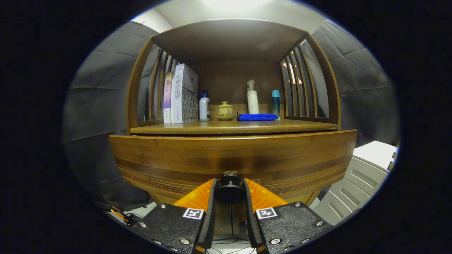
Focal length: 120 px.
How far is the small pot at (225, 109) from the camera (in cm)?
54.0
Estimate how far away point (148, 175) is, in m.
0.173
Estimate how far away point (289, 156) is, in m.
0.155
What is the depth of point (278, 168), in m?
0.159
